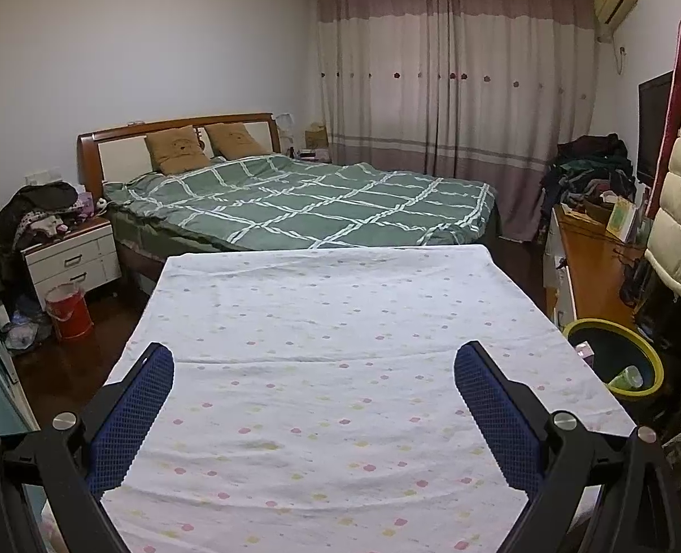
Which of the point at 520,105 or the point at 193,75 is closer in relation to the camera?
the point at 193,75

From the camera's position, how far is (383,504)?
9.71 inches

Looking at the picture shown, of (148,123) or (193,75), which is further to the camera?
(193,75)

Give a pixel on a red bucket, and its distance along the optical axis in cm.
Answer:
(69,312), 138.7 cm

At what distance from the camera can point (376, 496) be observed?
0.254 metres

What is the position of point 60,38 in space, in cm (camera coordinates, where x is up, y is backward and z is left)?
(152.5, -127.6, 178.3)

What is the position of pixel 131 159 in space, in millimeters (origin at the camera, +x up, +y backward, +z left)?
(802, -1995, 1437)

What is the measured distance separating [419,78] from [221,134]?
193.5 cm

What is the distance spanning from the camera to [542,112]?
2460 mm

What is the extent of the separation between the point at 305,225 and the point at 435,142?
2.219 metres

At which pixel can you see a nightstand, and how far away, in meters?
(70, 261), 1.521 meters

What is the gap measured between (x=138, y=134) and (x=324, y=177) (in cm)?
139.0

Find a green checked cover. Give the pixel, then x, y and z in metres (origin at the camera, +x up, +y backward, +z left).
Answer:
(301, 202), at (0.386, -1.785, 0.200)

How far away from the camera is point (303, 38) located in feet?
10.437

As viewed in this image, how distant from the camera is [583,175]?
1.891 m

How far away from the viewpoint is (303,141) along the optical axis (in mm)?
3720

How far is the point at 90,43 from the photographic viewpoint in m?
1.482

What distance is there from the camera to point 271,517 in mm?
230

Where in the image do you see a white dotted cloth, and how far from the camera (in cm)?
(313, 332), 47.2 cm

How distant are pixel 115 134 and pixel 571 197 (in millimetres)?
3115

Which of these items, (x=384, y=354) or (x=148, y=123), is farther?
(x=148, y=123)
